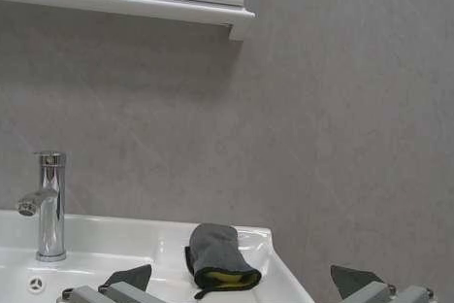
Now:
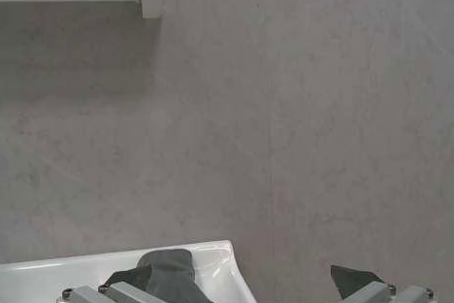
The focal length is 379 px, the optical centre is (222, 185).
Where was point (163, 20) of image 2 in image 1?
[244, 44]
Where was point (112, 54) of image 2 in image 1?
[200, 64]
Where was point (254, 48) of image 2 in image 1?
[313, 74]
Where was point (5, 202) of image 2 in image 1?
[97, 166]
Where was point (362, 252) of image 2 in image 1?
[382, 263]
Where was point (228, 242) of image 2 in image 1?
[268, 230]
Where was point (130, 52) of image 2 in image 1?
[214, 64]
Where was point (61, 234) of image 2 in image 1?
[134, 199]
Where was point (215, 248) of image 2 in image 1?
[257, 233]
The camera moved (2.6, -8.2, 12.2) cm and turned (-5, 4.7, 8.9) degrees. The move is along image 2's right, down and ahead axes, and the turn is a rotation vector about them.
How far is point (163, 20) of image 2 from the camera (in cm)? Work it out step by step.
In image 1: (244, 44)
Lens distortion: small
Corrected for the turn = (244, 44) rotated by (5, -4.7, -8.9) degrees = (188, 6)
Shift in x = 188 - 163 = 25 px
Pixels from centre = 188 - 222 = -34 px
Depth = (focal length * move right - pixels from centre * move ahead) / shift = (379 * 2.6 - (-34) * 12.2) / 25 = (985.4 - (-414.8)) / 25 = 1400.2 / 25 = 56.0 cm
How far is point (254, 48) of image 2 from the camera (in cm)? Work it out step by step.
In image 1: (313, 74)
Lens distortion: small
Corrected for the turn = (313, 74) rotated by (5, -4.7, -8.9) degrees = (262, 28)
Shift in y = 28 - 48 = -20 px
Pixels from centre = 28 - 185 = -157 px
Depth = (focal length * move down - pixels from centre * move ahead) / shift = (379 * (-8.2) - (-157) * 12.2) / (-20) = (-3107.8 - (-1915.4)) / (-20) = -1192.4 / (-20) = 59.6 cm
